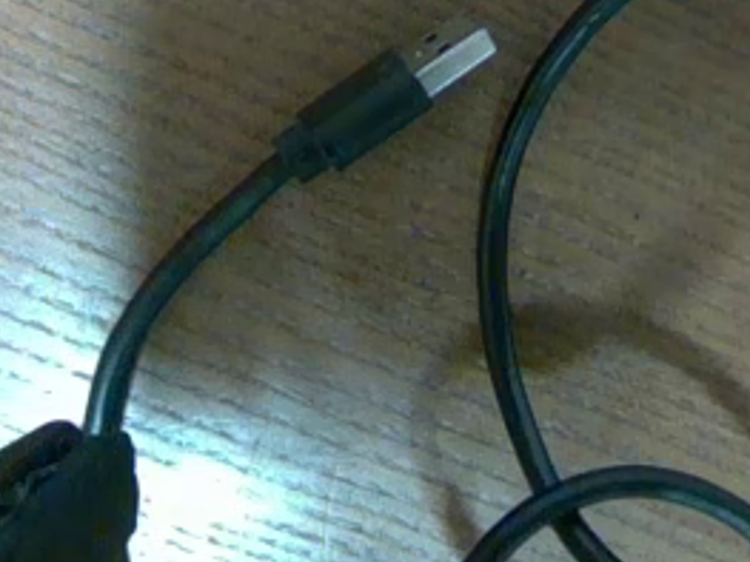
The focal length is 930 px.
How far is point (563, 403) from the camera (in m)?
0.154
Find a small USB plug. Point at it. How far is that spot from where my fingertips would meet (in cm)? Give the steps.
Where the fingertips would meet: pixel (498, 479), depth ≈ 9.5 cm
Small USB plug: pixel (403, 81), depth ≈ 14.4 cm
Forward = object depth − fingertip depth = 14.4 − 9.5 = 4.9 cm
Right of the fingertips ≈ -1.5 cm
Down from the fingertips ≈ -4.5 cm
Distance = √(forward² + right² + down²) = √(4.9² + (-1.5)² + (-4.5)²) = 6.8 cm
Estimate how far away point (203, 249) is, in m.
0.142
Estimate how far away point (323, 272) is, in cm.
14.7
